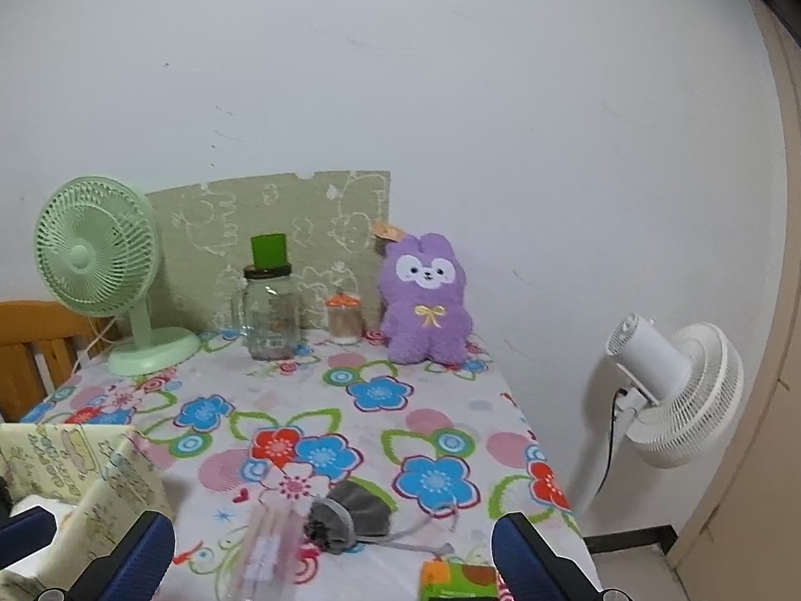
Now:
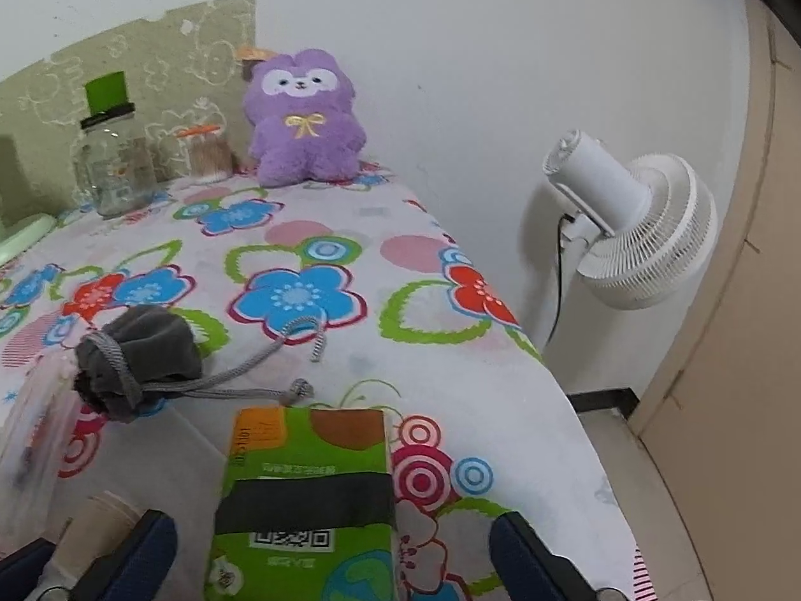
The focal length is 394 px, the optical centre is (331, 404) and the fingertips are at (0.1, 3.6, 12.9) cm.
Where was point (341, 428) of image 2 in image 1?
[476, 575]
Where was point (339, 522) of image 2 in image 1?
out of view
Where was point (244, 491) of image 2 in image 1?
out of view
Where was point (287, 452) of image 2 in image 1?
[452, 585]
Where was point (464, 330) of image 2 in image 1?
[537, 514]
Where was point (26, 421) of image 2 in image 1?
[273, 548]
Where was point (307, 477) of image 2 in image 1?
[463, 597]
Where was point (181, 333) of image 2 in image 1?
[384, 510]
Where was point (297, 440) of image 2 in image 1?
[456, 580]
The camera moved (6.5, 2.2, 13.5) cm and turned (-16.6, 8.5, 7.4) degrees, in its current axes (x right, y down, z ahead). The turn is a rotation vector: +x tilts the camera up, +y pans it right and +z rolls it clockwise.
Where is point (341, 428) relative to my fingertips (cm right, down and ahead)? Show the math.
Match in image 1: (476, 575)
Lens distortion: too large to triangulate
Depth ≈ 12.9 cm
Right of the camera = (x - centre x) * depth / focal length = (341 - 331) * 12.9 / 394 = 0.3 cm
Down from the camera = (y - centre y) * depth / focal length = (428 - 404) * 12.9 / 394 = 0.8 cm
Offset = (right, down, depth) - fingertips = (0.3, 0.8, 12.9) - (0.1, 3.6, 12.9) = (0.2, -2.8, 0.0) cm
Is that point where the fingertips would close? no
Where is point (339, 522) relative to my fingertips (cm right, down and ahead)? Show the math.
Match in image 1: out of view, so can't triangulate
Depth ≈ 10.6 cm
Right of the camera = (x - centre x) * depth / focal length = (339 - 331) * 10.6 / 394 = 0.2 cm
Down from the camera = (y - centre y) * depth / focal length = (522 - 404) * 10.6 / 394 = 3.2 cm
Offset = (right, down, depth) - fingertips = (0.2, 3.2, 10.6) - (0.1, 3.6, 12.9) = (0.1, -0.4, -2.3) cm
Is that point where the fingertips would close? yes
